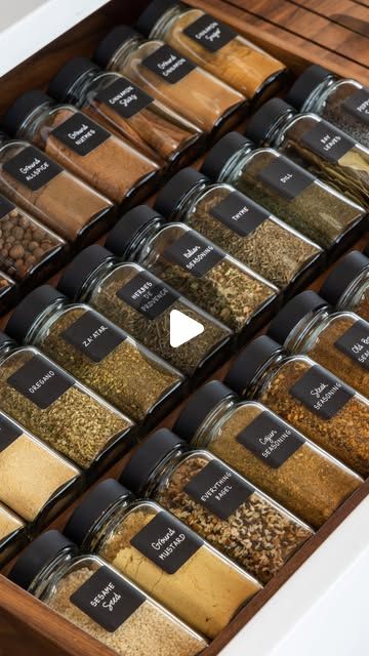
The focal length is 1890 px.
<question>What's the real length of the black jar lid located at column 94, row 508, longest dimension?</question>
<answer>Taking its longest dimension, the black jar lid located at column 94, row 508 measures about 4.3 cm.</answer>
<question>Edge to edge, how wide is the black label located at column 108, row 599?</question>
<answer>The black label located at column 108, row 599 has a width of 3.5 cm.</answer>
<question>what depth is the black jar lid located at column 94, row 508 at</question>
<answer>Seen from the camera, the black jar lid located at column 94, row 508 lies at a depth of 107.9 cm.</answer>
